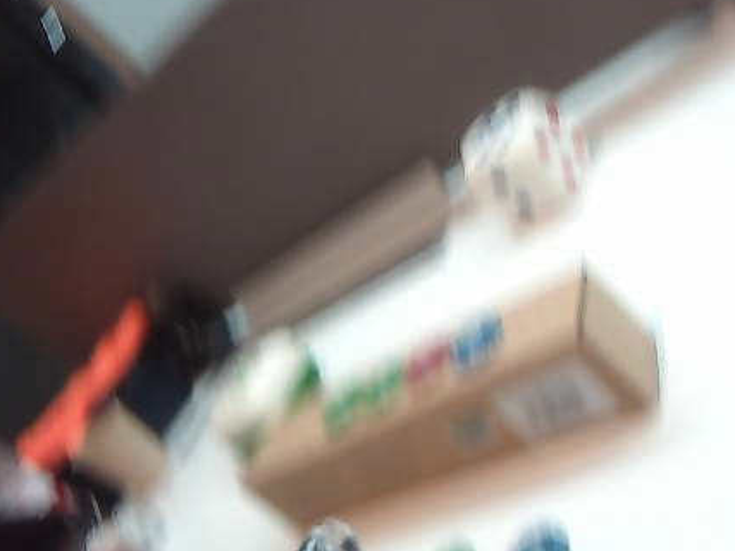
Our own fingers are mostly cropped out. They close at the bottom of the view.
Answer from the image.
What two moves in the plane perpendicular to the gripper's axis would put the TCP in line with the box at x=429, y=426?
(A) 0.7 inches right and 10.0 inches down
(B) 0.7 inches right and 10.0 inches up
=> (A) 0.7 inches right and 10.0 inches down
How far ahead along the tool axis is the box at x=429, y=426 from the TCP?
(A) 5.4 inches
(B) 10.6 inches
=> (B) 10.6 inches
